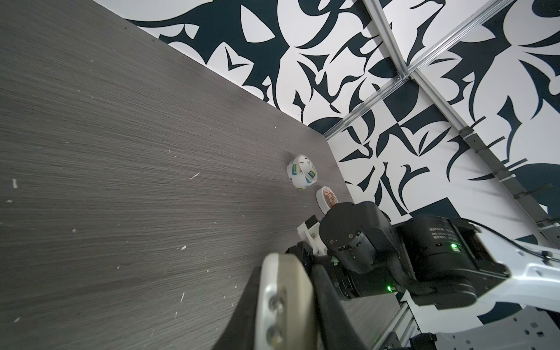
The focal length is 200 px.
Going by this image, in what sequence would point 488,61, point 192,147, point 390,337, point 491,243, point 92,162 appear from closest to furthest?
point 491,243 < point 92,162 < point 192,147 < point 390,337 < point 488,61

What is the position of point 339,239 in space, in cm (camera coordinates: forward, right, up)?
(20.6, 5.5, -7.1)

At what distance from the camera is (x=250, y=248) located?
0.358m

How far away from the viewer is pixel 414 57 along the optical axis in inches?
30.77

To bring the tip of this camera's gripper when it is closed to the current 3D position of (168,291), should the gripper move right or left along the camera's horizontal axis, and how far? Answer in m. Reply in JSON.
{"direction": "left", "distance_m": 0.147}

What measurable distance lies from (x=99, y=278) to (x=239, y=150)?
311 mm

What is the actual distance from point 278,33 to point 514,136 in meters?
0.772

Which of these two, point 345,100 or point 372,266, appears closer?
point 372,266

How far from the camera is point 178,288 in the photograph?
0.827 feet

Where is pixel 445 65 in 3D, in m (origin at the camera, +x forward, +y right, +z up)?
(0.749, 0.608, 0.365)

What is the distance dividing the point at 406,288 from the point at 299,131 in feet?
2.088

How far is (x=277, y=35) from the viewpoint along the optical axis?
56.5cm

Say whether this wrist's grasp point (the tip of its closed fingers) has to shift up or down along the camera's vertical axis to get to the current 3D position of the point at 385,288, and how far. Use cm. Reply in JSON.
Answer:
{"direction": "down", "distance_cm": 8.3}

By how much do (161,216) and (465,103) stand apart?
95.1 centimetres

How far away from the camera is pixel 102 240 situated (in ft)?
0.732

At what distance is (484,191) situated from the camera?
624 mm

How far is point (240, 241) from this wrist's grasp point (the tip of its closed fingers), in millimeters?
279

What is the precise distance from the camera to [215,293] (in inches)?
11.02

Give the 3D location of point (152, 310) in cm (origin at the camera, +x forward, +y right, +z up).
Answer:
(22.4, -15.5, -15.4)

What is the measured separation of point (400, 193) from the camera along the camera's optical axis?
0.780 metres

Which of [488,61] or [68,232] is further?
[488,61]

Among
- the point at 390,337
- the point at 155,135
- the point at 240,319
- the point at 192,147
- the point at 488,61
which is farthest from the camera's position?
the point at 488,61

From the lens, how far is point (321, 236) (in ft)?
0.734

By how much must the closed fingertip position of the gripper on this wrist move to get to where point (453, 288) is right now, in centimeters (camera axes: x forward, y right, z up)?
(9.4, 16.1, -5.8)

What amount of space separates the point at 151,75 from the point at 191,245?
0.321 meters

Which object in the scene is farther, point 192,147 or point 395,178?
point 395,178

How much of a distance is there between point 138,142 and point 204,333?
27.2 centimetres
